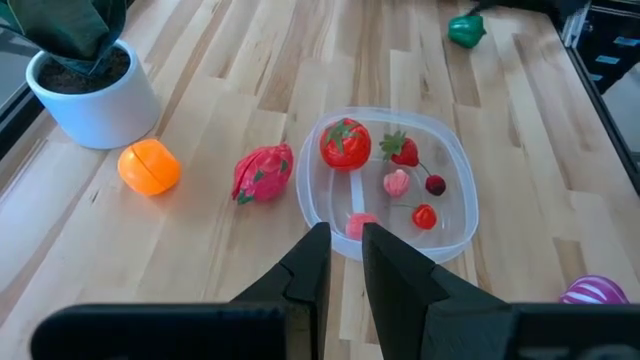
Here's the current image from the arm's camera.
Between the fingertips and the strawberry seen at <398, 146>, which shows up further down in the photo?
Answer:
The fingertips
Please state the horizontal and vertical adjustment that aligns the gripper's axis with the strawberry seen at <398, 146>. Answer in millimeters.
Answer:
Right by 75 millimetres / down by 30 millimetres
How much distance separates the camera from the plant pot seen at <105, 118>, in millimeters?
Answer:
Around 328 millimetres
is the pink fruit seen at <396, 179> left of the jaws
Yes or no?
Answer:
No
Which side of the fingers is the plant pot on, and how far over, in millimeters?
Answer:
Left by 233 millimetres
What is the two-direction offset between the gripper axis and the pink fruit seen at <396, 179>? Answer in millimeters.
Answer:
Right by 68 millimetres / down by 59 millimetres
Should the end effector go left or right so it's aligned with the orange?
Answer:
Left
